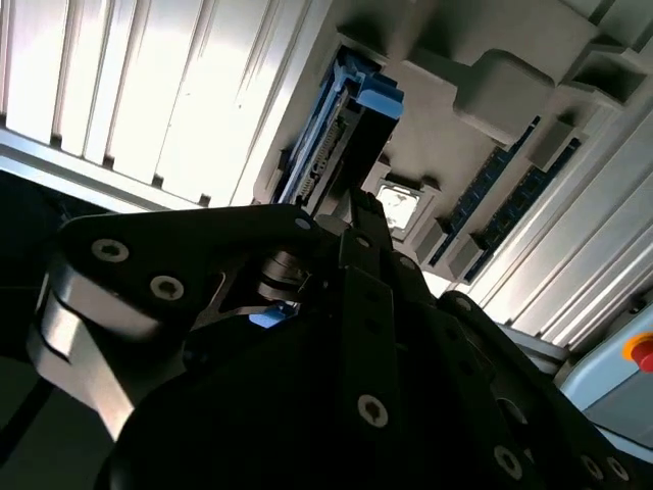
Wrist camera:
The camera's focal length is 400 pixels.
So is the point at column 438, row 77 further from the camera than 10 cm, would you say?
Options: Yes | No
Yes
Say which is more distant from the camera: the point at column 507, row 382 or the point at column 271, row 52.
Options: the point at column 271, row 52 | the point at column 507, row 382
the point at column 271, row 52
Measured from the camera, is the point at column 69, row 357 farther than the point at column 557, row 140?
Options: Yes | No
No
